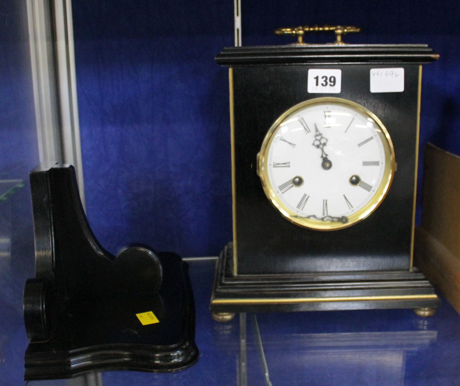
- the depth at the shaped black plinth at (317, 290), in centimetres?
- 81.3 centimetres
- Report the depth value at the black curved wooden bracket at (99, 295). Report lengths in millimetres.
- 843 millimetres
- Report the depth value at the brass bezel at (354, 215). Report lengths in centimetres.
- 82.4 centimetres
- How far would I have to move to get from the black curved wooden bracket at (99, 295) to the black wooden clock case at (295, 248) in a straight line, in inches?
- 8.4 inches
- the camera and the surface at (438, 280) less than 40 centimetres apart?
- no
